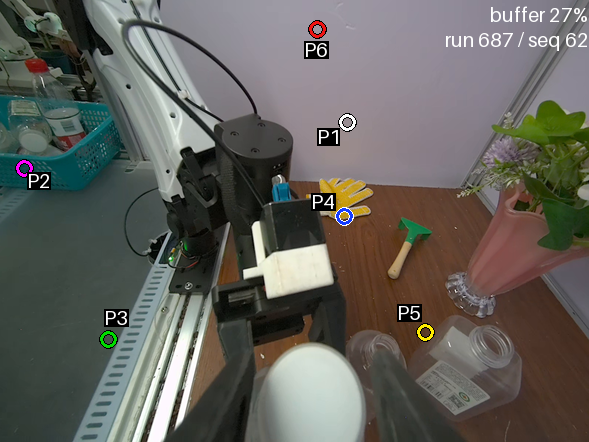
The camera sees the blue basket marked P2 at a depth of 23 inches.
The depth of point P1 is 26 inches.
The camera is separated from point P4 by 25 inches.
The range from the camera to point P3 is 16 inches.
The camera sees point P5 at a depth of 17 inches.
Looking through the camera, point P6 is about 21 inches away.
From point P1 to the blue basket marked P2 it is 31 inches.
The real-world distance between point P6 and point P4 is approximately 15 inches.
